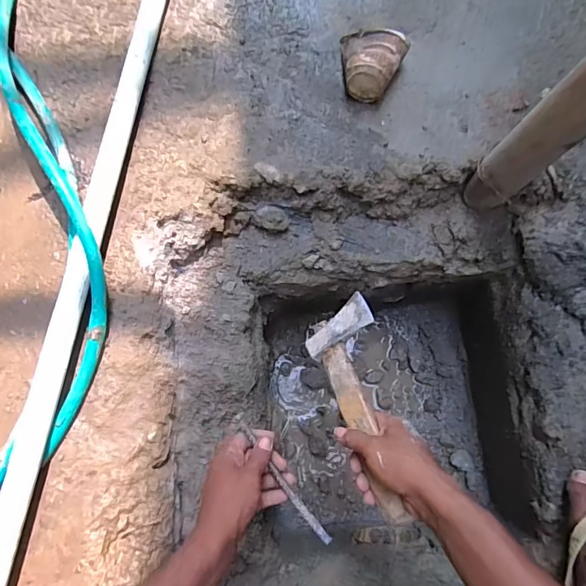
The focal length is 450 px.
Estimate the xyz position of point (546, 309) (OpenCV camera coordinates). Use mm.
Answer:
(374, 25, 663)

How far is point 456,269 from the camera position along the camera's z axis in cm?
71.1

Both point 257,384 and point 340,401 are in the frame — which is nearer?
point 340,401

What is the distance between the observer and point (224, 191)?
2.182 feet

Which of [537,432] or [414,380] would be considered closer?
[537,432]

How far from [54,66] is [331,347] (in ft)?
1.951

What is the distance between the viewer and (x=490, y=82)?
2.228ft

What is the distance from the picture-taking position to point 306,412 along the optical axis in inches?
34.80

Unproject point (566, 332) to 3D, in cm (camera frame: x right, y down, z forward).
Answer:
(39.9, 5.8, 65.5)

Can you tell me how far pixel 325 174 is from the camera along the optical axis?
65.4cm

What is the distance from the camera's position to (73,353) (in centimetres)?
56.7

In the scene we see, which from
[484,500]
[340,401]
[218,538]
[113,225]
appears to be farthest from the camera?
[484,500]

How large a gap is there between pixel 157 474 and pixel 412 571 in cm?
38.8

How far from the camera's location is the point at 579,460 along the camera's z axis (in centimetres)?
63.3

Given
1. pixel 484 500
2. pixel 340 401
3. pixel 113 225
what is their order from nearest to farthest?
pixel 340 401
pixel 113 225
pixel 484 500

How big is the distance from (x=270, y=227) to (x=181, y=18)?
1.158 feet

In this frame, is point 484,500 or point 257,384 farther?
point 484,500

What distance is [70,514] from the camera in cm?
54.7

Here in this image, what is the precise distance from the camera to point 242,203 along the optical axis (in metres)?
0.686

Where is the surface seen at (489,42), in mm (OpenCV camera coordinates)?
(301, -384, 694)

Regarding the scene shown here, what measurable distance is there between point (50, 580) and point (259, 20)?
81.9cm

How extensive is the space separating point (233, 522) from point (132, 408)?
0.730ft

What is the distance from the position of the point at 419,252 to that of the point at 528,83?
0.295 m
